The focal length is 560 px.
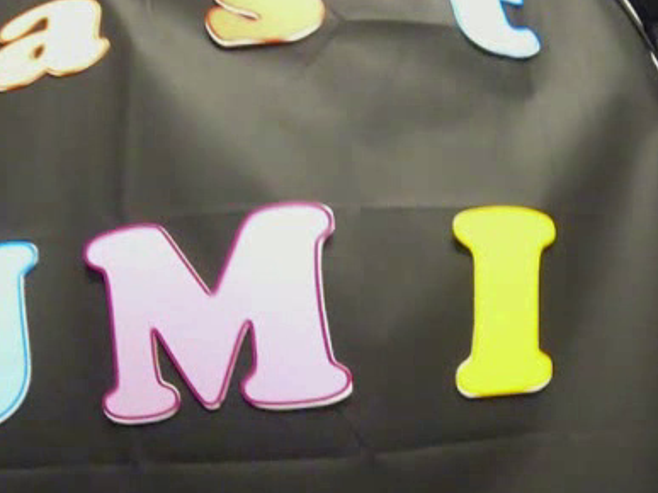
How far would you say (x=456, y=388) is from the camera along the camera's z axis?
740mm

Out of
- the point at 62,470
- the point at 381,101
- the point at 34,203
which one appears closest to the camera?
the point at 62,470

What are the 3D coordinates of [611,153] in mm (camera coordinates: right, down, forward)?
(468, -213, 865)

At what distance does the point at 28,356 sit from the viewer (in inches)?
27.80

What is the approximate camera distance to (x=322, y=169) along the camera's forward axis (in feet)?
2.640

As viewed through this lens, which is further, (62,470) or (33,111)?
(33,111)

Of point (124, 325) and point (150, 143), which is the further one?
point (150, 143)

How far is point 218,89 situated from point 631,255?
2.318ft

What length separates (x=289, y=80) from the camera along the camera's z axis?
840mm

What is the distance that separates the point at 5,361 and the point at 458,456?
26.76 inches

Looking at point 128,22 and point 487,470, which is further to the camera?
point 128,22

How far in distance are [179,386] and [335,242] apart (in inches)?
12.26

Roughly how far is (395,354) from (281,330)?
160mm

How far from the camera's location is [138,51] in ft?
2.755

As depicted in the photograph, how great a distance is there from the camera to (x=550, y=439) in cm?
73.3

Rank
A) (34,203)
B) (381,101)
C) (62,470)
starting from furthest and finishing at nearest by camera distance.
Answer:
(381,101)
(34,203)
(62,470)

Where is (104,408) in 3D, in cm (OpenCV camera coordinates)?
(-31.4, 24.0, 69.6)

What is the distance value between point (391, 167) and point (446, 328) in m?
0.280

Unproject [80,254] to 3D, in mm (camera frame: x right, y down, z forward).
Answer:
(-352, -6, 750)

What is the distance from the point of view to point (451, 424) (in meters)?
0.727

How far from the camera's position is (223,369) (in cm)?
72.2

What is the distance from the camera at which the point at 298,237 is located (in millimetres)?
775

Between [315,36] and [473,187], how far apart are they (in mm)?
383
